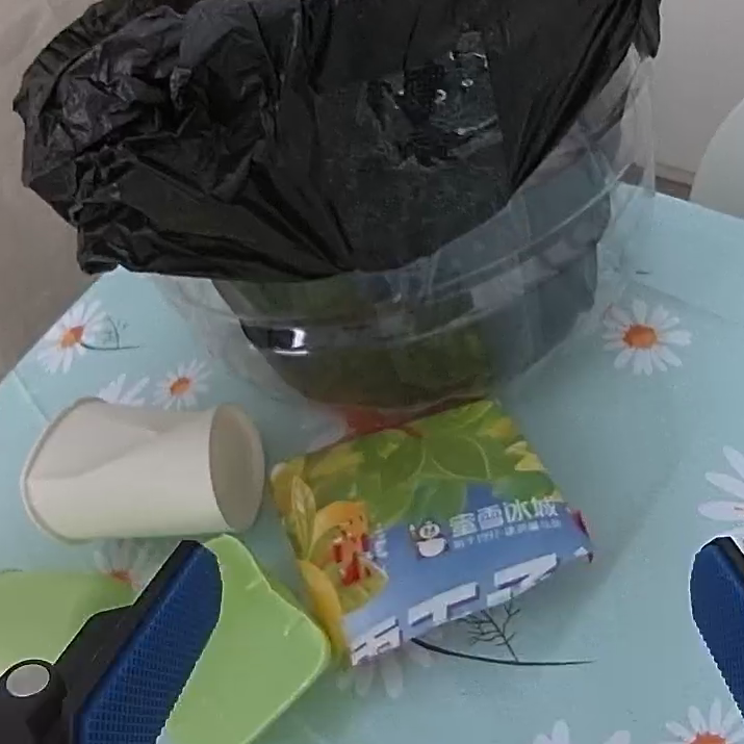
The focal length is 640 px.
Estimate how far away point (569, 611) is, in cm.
21.4
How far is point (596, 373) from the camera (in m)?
0.273
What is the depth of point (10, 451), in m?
0.337
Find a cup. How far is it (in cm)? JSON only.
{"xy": [111, 468], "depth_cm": 22.7}
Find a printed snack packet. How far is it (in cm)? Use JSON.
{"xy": [424, 524], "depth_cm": 20.9}
